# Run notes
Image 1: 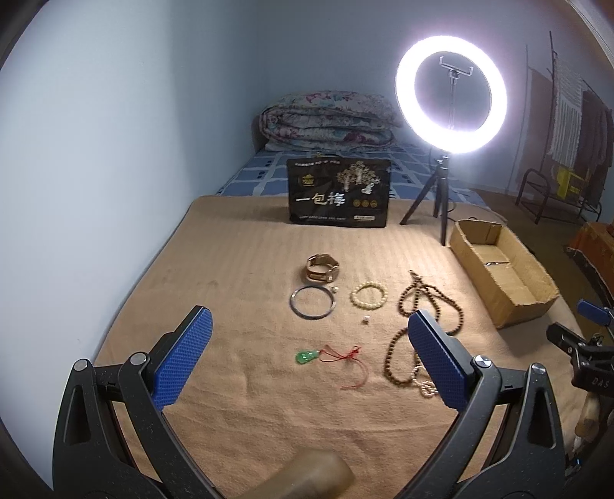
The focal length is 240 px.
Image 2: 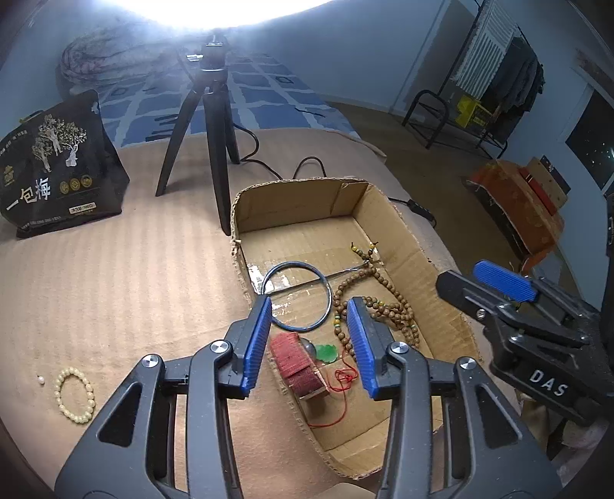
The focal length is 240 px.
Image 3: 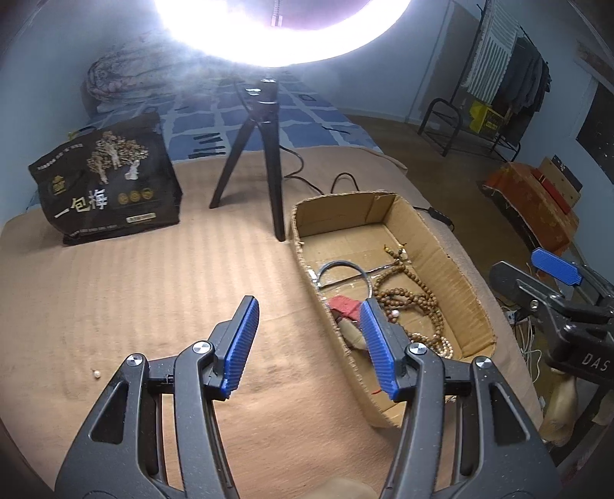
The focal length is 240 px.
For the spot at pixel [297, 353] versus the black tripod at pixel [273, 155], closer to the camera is the spot at pixel [297, 353].
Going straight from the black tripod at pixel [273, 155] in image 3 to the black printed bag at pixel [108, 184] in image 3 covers 23 centimetres.
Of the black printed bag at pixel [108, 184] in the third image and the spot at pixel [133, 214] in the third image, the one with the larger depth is the spot at pixel [133, 214] in the third image.
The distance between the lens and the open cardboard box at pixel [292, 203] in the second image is 26 centimetres.
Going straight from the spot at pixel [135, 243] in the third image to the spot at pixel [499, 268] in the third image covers 39 centimetres.
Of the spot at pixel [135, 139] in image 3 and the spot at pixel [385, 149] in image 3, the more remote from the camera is the spot at pixel [385, 149] in image 3.
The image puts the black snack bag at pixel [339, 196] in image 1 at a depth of 54 centimetres.
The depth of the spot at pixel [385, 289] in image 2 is 26 centimetres.
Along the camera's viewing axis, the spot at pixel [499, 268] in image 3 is 11 centimetres out.
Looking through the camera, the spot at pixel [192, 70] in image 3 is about 66 centimetres away.
